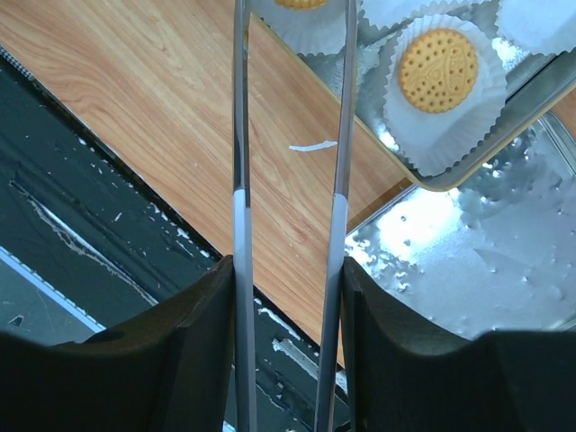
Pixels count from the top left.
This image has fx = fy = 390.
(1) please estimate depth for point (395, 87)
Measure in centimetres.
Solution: Around 23.7 centimetres
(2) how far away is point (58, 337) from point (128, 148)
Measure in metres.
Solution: Around 0.186 metres
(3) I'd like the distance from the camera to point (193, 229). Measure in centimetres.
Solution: Around 30.3 centimetres
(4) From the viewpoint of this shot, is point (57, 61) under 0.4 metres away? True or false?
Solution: True
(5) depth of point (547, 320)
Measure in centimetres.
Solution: Around 30.1 centimetres
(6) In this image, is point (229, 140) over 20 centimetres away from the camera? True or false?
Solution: True
